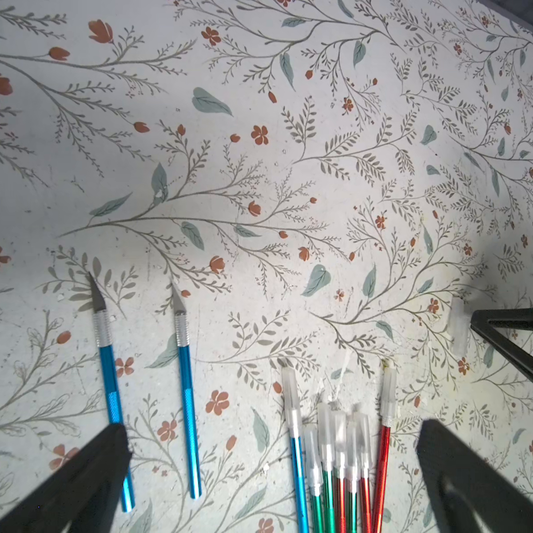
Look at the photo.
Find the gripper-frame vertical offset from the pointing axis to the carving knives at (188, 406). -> 8.0 cm down
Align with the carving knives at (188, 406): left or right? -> left
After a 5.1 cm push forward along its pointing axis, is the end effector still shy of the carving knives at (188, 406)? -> yes
